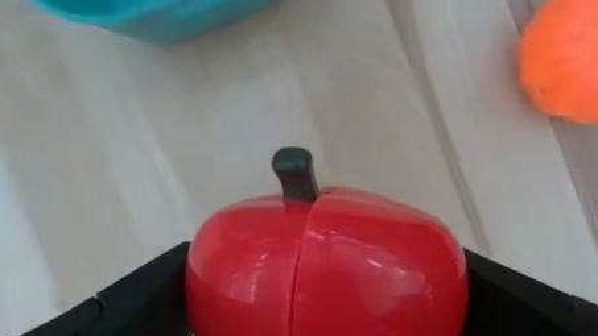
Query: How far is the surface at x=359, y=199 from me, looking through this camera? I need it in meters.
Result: approx. 0.087 meters
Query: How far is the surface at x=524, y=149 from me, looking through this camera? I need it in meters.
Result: approx. 0.186 meters
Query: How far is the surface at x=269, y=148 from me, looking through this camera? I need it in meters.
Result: approx. 0.189 meters
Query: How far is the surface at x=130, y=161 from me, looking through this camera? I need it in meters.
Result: approx. 0.190 meters
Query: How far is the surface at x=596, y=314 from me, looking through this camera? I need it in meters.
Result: approx. 0.068 meters
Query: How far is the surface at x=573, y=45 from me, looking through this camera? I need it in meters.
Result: approx. 0.157 meters
